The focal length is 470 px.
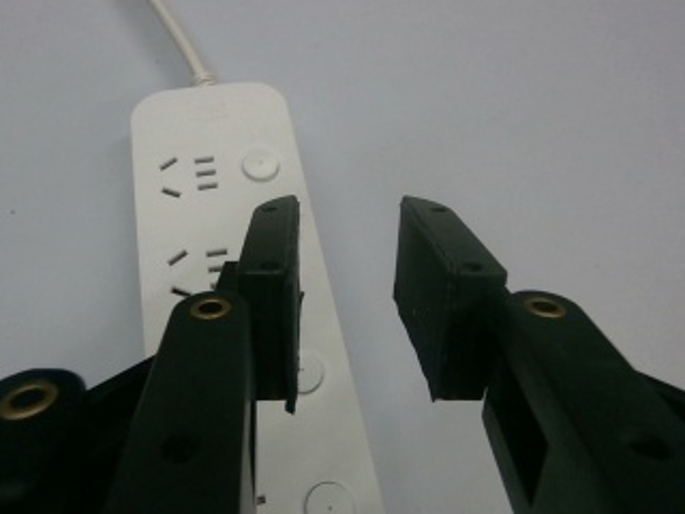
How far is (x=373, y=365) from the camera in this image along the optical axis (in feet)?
0.637

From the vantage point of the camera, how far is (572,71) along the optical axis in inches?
11.18

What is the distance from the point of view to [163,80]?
0.789ft

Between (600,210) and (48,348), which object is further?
(600,210)

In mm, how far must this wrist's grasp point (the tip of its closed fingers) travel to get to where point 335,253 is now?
107

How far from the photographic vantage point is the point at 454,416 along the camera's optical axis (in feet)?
0.621

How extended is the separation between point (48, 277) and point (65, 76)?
11.6cm

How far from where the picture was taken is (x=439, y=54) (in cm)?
27.8

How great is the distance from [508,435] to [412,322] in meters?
0.033

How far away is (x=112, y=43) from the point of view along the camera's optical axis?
0.813 feet

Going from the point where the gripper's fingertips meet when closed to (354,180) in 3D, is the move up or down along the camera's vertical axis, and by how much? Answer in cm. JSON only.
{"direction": "up", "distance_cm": 3.3}

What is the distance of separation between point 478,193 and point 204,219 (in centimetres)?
13.7

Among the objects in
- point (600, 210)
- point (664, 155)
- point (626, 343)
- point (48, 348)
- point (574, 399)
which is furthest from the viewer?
point (664, 155)

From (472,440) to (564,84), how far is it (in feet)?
0.694

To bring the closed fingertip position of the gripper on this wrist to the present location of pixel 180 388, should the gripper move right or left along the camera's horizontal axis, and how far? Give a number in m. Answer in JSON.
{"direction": "left", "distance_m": 0.020}

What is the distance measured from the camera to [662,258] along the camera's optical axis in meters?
0.234

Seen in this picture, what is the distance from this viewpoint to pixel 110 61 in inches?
9.55

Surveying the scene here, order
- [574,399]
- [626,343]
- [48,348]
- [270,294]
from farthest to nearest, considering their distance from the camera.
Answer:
1. [626,343]
2. [48,348]
3. [270,294]
4. [574,399]

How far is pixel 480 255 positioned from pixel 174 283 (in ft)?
0.377

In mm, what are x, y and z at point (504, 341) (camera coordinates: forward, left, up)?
(78, -27, -14)

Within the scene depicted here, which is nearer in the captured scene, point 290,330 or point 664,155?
point 290,330

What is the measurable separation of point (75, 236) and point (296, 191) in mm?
102

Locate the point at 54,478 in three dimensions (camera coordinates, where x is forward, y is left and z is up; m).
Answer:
(0.052, 0.034, -0.026)

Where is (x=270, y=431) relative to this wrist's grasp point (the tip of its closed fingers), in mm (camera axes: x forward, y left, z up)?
(39, 22, -60)

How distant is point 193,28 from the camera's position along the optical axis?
0.873ft

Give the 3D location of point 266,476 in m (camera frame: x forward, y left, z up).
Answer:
(0.142, 0.024, -0.068)
